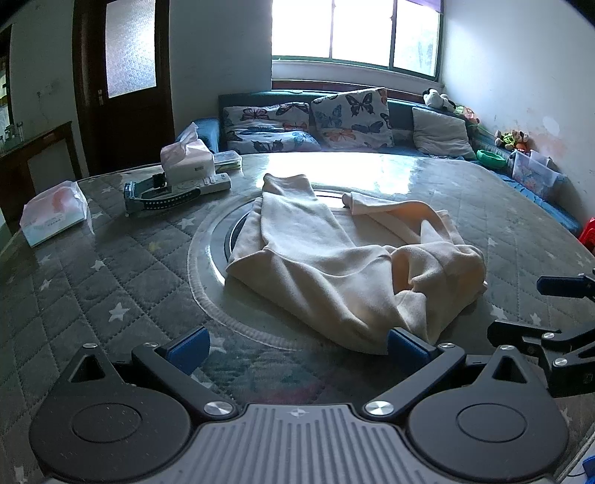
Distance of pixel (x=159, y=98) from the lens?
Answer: 1789 millimeters
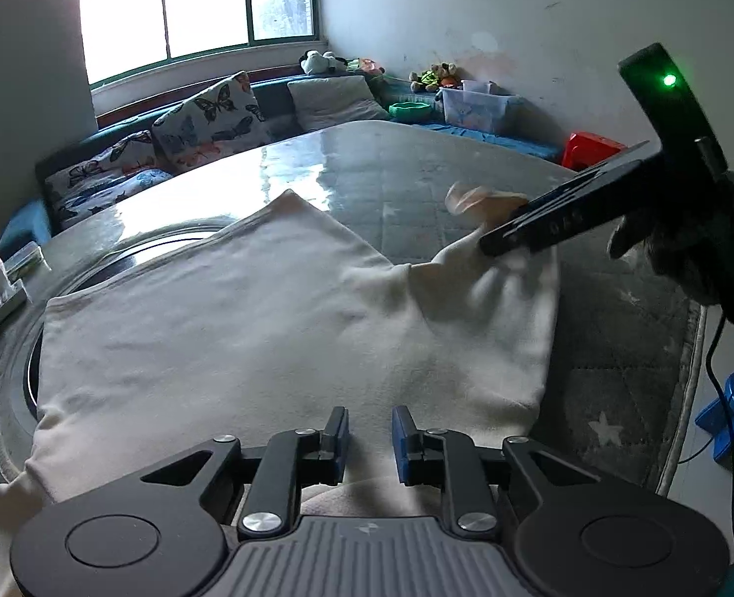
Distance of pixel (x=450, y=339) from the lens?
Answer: 204 millimeters
